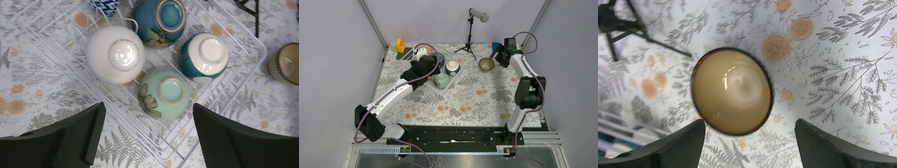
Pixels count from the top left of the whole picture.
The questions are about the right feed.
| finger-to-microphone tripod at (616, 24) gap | 10.1 inches |
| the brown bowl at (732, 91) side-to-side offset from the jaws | left: 1.1 inches |
